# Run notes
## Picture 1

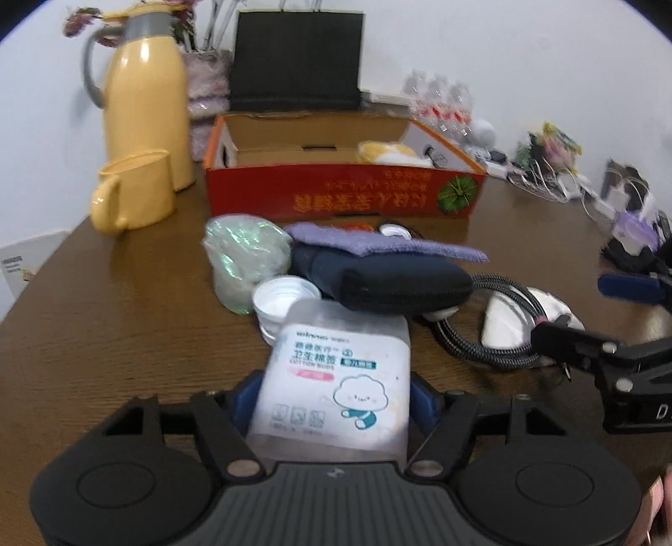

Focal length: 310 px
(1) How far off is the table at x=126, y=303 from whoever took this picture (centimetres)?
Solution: 21.0 cm
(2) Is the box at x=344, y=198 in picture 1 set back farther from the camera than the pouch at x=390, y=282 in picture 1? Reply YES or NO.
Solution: YES
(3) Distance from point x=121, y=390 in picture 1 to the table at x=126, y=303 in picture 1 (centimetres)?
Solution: 8.9 cm
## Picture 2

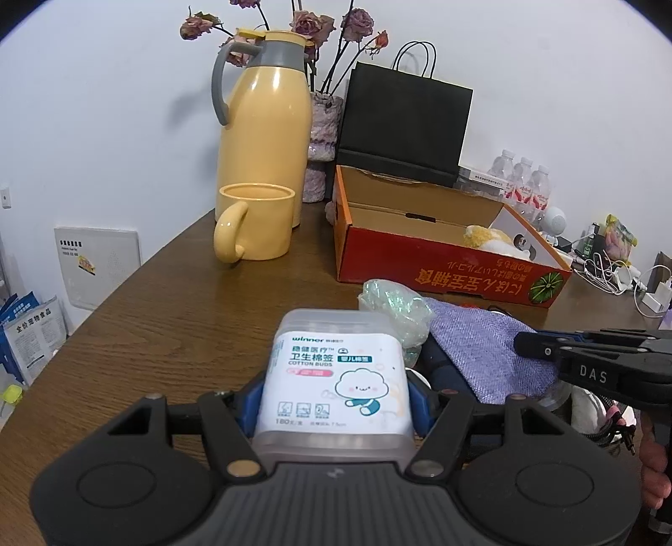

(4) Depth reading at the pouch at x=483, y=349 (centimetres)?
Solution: 21.8 cm
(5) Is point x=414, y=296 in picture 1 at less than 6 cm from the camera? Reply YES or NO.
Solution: NO
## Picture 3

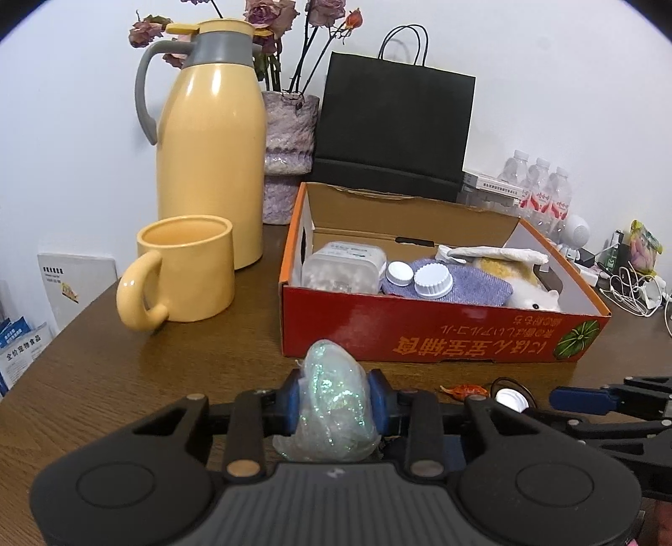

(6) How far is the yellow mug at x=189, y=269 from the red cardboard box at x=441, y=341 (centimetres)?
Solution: 21.4 cm
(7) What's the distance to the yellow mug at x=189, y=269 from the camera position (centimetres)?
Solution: 24.1 cm
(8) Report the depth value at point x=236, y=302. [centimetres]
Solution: 30.5 cm
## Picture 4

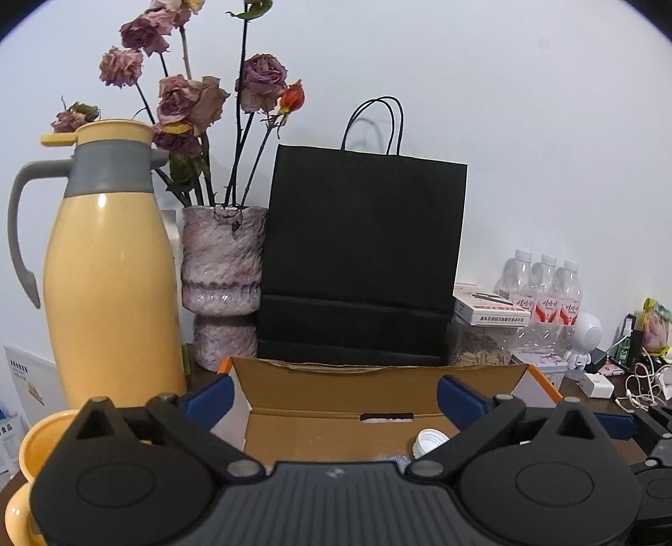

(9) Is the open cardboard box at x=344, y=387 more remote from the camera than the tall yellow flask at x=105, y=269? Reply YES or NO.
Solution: YES
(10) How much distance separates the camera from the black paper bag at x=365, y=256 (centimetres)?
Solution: 39.2 cm
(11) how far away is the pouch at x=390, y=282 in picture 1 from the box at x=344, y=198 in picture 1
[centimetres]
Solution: 21.6 cm
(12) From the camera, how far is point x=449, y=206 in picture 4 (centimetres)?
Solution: 36.3 cm
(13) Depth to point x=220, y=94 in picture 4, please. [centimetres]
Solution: 26.8 cm
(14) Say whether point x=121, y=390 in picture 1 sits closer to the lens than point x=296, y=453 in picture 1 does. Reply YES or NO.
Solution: NO
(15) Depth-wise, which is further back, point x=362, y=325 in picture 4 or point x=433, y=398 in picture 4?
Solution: point x=362, y=325 in picture 4
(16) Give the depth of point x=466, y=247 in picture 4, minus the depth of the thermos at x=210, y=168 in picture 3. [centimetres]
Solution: 20.1 cm
